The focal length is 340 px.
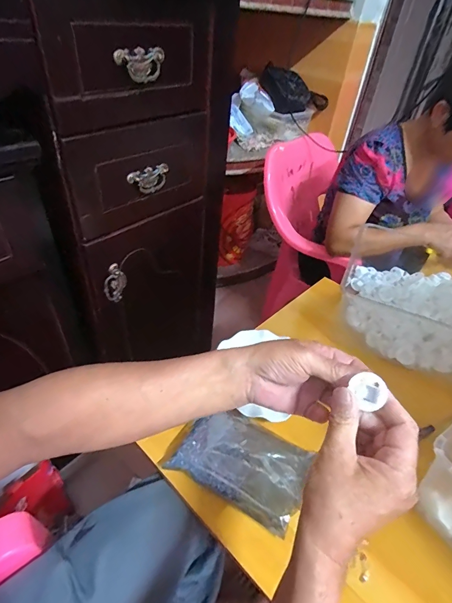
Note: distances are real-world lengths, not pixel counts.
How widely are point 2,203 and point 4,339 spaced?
236 millimetres

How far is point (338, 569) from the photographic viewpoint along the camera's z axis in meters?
0.255

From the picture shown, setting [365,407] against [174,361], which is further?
[174,361]

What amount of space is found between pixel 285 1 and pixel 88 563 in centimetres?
138.0

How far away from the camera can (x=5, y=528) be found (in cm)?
41.4

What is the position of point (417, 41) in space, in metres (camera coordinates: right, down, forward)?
(1.050, -1.424, 1.868)

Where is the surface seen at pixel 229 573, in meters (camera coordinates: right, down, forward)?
(0.007, 0.596, 0.745)

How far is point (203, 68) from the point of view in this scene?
1.925 feet

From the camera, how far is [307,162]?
1214 millimetres

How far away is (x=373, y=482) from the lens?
25.8 cm

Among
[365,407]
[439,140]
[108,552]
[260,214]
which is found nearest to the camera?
[365,407]

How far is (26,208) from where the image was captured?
1.633ft

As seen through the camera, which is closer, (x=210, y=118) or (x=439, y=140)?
(x=210, y=118)

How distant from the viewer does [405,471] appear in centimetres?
26.2

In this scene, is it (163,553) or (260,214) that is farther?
(260,214)

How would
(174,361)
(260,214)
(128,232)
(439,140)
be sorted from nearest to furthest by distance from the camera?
1. (174,361)
2. (128,232)
3. (439,140)
4. (260,214)

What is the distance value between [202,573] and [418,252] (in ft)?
3.562

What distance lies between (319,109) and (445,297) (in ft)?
3.369

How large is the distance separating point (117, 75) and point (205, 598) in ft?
2.882

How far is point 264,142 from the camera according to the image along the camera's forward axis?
1337mm

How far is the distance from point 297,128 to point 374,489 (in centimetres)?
138.0

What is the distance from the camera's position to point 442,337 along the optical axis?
26.58 inches

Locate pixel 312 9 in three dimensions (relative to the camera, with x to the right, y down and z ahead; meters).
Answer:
(0.264, -0.890, 1.039)
